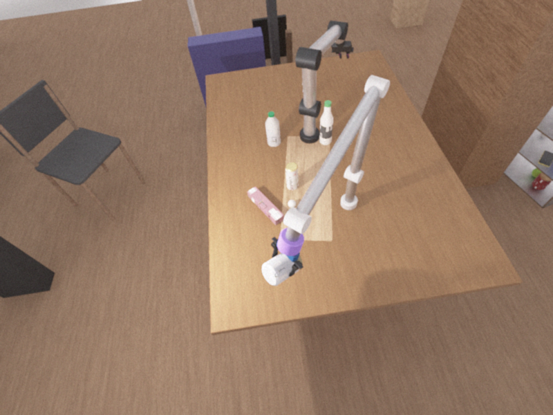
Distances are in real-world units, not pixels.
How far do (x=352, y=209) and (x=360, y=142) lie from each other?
0.357m

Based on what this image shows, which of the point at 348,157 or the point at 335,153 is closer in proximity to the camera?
the point at 335,153

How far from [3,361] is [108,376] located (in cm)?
67.0

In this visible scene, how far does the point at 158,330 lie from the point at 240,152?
1.178 metres

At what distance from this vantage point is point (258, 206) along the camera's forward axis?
4.714ft

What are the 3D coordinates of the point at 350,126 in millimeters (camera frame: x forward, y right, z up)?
(950, 216, 234)

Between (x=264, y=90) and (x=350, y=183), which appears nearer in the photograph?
(x=350, y=183)

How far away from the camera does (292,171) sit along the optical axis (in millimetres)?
1382

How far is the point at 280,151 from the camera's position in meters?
1.638

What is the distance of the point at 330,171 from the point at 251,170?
28.51 inches

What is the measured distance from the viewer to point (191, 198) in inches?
99.47

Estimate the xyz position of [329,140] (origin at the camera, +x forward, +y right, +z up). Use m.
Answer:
(1.622, 0.262, 0.334)

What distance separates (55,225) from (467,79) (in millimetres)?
3015

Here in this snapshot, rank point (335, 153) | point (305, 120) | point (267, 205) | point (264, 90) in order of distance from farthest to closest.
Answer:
point (264, 90)
point (305, 120)
point (267, 205)
point (335, 153)

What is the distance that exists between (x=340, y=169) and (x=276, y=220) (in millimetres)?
418

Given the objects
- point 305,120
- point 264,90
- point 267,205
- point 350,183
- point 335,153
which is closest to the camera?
point 335,153

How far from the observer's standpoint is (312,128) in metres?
1.602

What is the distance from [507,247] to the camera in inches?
82.79

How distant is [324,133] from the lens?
5.191 feet

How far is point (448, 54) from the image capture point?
2.144 metres

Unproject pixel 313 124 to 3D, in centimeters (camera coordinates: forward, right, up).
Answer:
(158.5, 17.9, 40.0)

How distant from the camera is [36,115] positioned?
2105mm
